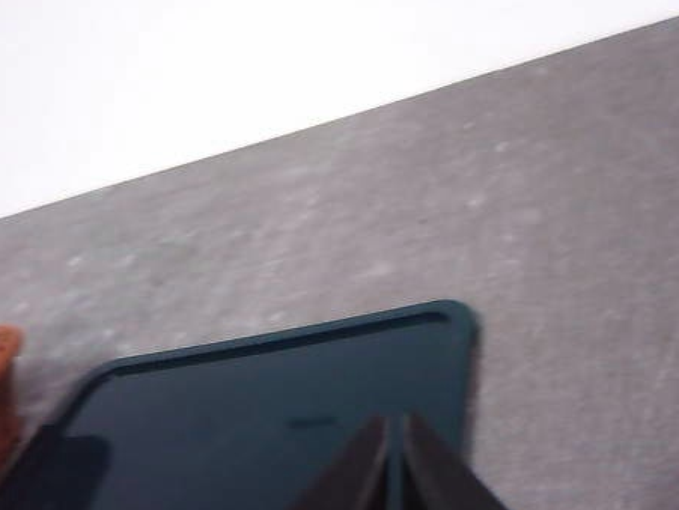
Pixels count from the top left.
For this image, determine the depth of the spot at <262, 400>. Answer: Approximately 36.4 centimeters
For this image, determine the depth of the spot at <470, 435>. Answer: Approximately 29.5 centimeters
For this image, determine the depth of the spot at <622, 223>. Answer: Approximately 38.4 centimeters
For this image, determine the depth of the spot at <211, 23>. Answer: Approximately 73.3 centimeters
For this image, determine the depth of the spot at <214, 473>. Answer: Approximately 33.2 centimeters
For this image, determine the depth of the spot at <618, 345>. Answer: Approximately 30.5 centimeters
Checking: how far is the spot at <508, 239> from my camera right now? Answer: Approximately 41.8 centimeters
How far are the spot at <214, 473> and the spot at <262, 400> from each other? Answer: Approximately 4.7 centimeters
